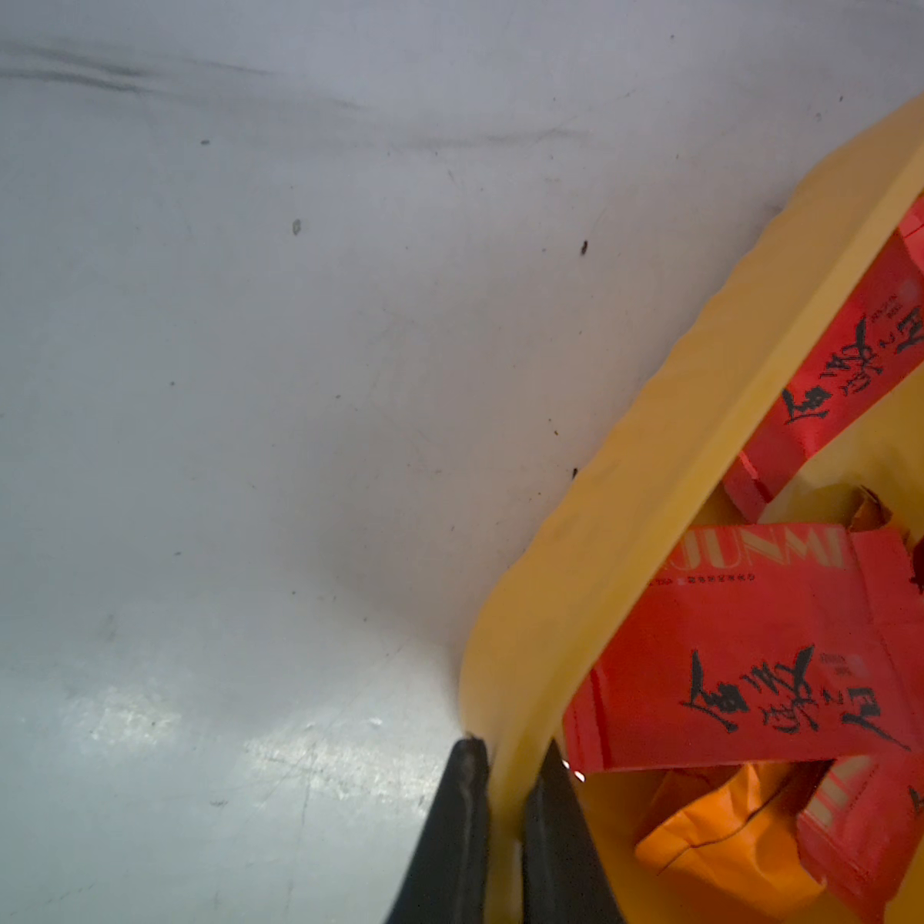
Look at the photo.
The red tea bag at (891, 322) — depth? -> 12.6 centimetres.
How far above or below the gripper's pointing line is the red tea bag at (891, 322) in the wrist camera image? -> 5.9 centimetres up.
What lateral offset do the fingertips have to make up to be aligned with the red tea bag at (891, 322)? -> 10.2 centimetres to the right.
